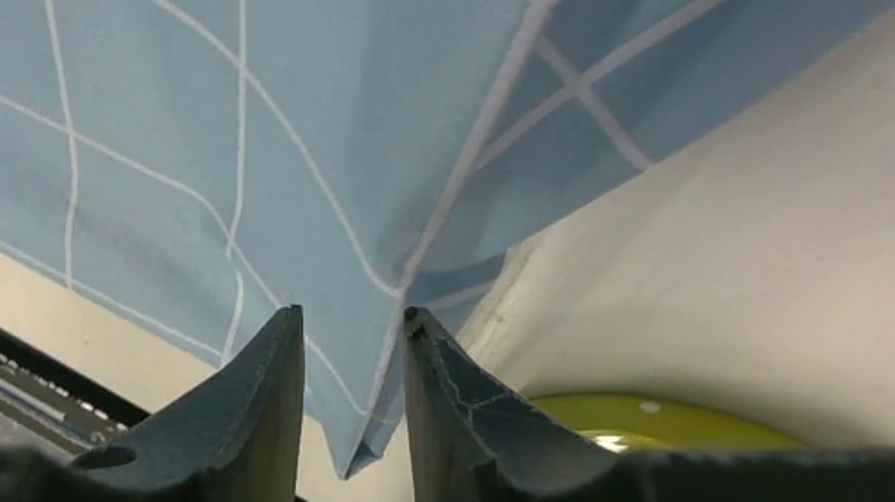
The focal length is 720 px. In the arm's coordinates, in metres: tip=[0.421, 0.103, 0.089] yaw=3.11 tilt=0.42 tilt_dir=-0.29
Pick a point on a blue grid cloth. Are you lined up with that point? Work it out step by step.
Blue grid cloth: pixel (229, 59)
Going straight down, the gripper lands at: (461, 122)
Gap right in the image ≈ -0.073 m
Gap up in the image ≈ 0.004 m
Image right, in the arm's axes = (cos(yaw), sin(yaw)) = (cos(3.11), sin(3.11)) = (-1.000, 0.032)
Image up, in the arm's axes = (-sin(yaw), cos(yaw)) = (-0.032, -1.000)
Move = gap right · image right + gap up · image up = -0.073 · (-1.000, 0.032) + 0.004 · (-0.032, -1.000) = (0.073, -0.006) m
Goal = tip + move = (0.421, 0.103) + (0.073, -0.006) = (0.494, 0.097) m
Distance to move = √(0.073² + (-0.006)²) = 0.073 m
Lined up (within 0.02 m)? 0.073 ≥ 0.02, so no
